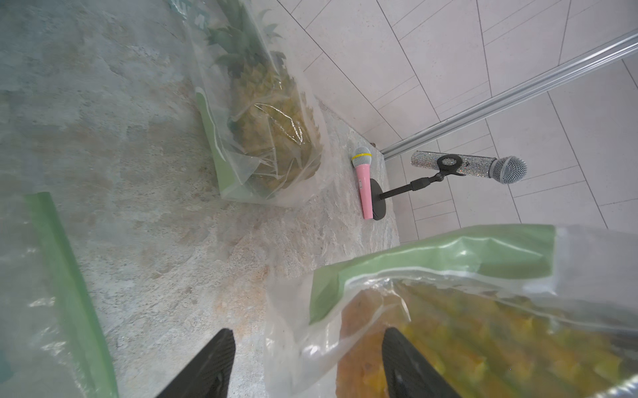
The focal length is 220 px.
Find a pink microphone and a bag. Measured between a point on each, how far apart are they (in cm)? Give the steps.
Pink microphone: at (362, 159), depth ≈ 56.3 cm
Bag: at (264, 125), depth ≈ 23.5 cm
Difference across the image ≈ 18.3 cm
Depth difference = 56.3 - 23.5 = 32.8 cm
Total distance = √(difference across the image² + depth difference²) = √(18.3² + 32.8²) = 37.6 cm
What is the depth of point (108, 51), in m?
0.224
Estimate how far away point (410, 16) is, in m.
0.413
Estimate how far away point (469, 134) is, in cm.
68.3
